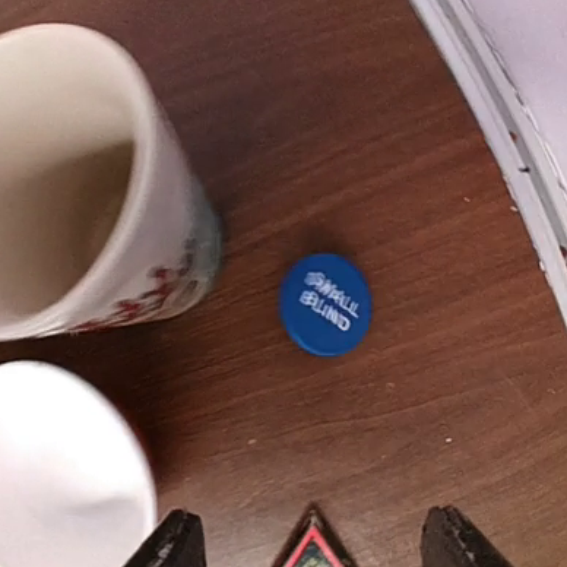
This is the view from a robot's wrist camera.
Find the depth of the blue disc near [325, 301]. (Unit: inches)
Somewhere near 9.0 in.
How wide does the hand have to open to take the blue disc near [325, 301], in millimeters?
It measures about 44 mm.
